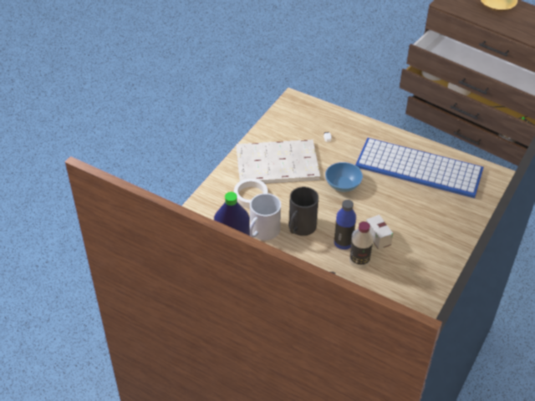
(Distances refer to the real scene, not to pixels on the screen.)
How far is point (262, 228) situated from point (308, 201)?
15.4 cm

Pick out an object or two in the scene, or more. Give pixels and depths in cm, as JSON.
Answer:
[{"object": "mug", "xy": [265, 223], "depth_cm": 223.8}]

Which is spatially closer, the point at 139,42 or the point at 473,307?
the point at 473,307

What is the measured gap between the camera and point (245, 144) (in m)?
2.530

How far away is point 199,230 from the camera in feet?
5.598

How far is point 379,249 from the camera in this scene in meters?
2.265

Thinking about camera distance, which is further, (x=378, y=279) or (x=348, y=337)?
(x=378, y=279)

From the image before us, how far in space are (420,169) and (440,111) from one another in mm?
1252

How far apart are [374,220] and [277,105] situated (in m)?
0.601

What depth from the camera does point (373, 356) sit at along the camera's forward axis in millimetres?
1674

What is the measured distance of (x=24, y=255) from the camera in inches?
125.98

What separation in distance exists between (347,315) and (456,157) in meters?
1.042

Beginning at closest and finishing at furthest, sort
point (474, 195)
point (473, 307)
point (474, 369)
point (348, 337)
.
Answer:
point (348, 337)
point (473, 307)
point (474, 195)
point (474, 369)

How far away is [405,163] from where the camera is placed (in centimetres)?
247.6

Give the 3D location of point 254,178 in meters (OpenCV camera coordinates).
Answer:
(-0.038, -0.064, 2.429)

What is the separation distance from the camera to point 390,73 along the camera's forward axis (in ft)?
13.087

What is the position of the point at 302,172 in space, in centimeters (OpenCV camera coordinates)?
(10.1, -8.2, 244.7)

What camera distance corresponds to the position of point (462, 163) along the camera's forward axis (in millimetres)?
2478
